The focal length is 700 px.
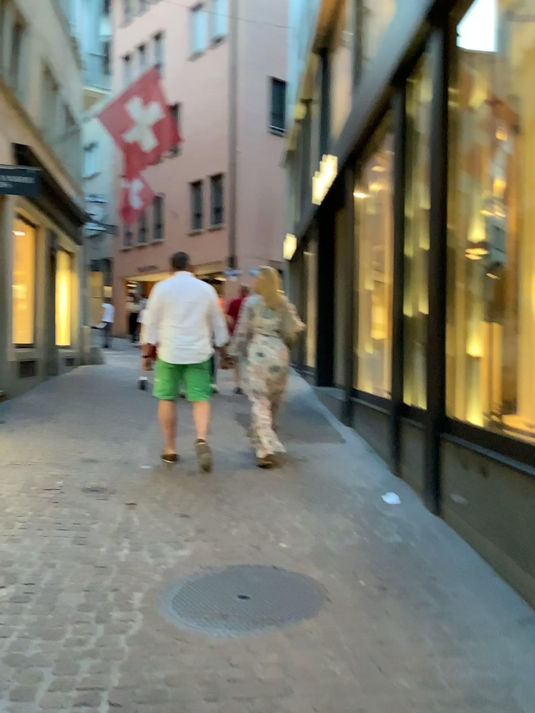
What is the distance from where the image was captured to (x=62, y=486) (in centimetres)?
466

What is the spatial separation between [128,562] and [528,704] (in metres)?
1.93

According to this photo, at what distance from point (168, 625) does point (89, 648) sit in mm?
322

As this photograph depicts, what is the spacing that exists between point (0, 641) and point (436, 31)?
13.4 ft

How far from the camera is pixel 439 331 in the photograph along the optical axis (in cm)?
427

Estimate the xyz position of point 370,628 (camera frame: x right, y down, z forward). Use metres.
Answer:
(0.39, 1.04, 2.70)

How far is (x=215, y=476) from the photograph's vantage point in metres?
4.94

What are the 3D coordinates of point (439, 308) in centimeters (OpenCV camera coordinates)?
(104, -29, 428)

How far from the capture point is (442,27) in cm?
428

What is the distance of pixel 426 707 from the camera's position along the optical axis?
2.19 meters

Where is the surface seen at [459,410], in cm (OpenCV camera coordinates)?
(114, 32, 419)

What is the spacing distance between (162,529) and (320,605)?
4.15ft

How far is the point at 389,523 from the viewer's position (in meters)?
3.96

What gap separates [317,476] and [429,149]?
2.27 meters

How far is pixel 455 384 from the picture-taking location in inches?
166

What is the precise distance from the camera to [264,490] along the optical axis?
15.1ft

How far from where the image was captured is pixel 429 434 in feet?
14.1

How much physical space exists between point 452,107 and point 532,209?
88cm

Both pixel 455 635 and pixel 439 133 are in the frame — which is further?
pixel 439 133
